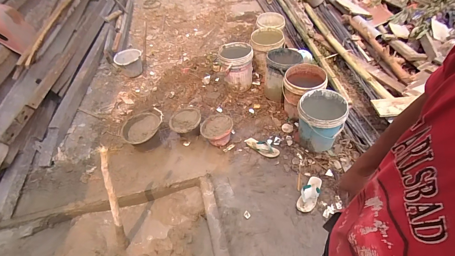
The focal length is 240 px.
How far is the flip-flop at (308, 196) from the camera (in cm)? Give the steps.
Endpoints: (315, 176), (302, 212)
Real size ≈ 24.1 cm
Size in the image = √((315 - 302)² + (212 - 176)²) = 38 px
Distance = focal length · real size / size in the image = 240 · 24.1 / 38 = 152.2 cm
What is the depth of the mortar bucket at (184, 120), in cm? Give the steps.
Endpoints: (168, 121), (200, 121)
Real size ≈ 25.2 cm
Size in the image = 200 - 168 = 32 px
Distance = focal length · real size / size in the image = 240 · 25.2 / 32 = 189.0 cm
